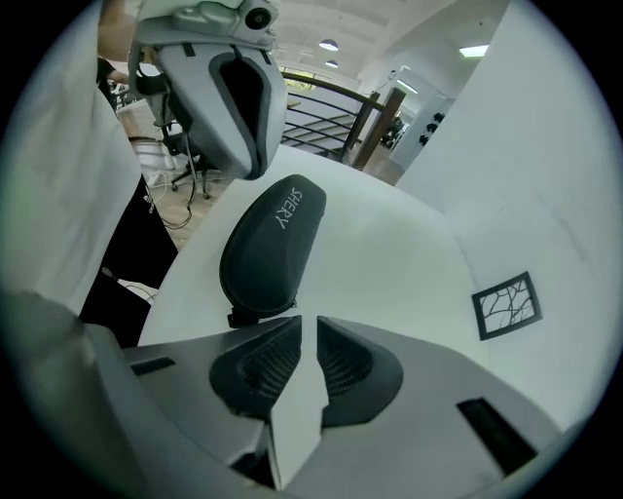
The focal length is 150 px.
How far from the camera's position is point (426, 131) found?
2542 millimetres

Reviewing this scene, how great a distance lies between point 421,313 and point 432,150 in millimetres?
742

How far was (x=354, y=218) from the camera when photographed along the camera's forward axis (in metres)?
0.248

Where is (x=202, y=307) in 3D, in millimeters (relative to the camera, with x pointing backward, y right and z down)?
(-113, -101, 57)

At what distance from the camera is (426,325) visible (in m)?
0.169

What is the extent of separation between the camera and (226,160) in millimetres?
68

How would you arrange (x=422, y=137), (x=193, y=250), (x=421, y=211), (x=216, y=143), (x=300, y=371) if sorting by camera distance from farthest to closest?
(x=422, y=137) → (x=421, y=211) → (x=193, y=250) → (x=300, y=371) → (x=216, y=143)

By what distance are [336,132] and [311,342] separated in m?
2.261

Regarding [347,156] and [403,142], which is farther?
[403,142]

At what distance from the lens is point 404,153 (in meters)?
3.185

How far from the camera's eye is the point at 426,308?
184mm

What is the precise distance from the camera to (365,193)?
1.008ft

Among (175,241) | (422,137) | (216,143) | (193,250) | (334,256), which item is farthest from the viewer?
(422,137)

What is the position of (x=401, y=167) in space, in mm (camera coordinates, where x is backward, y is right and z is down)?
(-3465, 2538, -2229)

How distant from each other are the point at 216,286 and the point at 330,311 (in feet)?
0.395

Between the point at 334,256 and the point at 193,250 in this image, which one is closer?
the point at 193,250

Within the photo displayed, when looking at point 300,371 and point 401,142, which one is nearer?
point 300,371

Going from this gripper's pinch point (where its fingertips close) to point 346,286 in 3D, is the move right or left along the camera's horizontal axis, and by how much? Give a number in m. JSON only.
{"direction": "right", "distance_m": 0.049}

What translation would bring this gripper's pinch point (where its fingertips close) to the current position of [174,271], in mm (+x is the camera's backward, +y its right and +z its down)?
(-11, -133, -27)

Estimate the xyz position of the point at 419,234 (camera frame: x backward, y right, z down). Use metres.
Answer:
(-0.285, 0.241, -0.027)

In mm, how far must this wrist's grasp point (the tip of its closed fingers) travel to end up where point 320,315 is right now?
47

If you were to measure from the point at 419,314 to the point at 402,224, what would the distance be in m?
0.186

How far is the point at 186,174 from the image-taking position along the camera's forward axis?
1.171 meters

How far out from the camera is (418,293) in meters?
0.196

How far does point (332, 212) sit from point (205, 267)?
196 millimetres

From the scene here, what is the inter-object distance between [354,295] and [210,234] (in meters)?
0.186

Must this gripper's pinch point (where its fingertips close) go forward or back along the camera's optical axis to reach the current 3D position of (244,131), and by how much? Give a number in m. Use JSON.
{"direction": "back", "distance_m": 0.042}
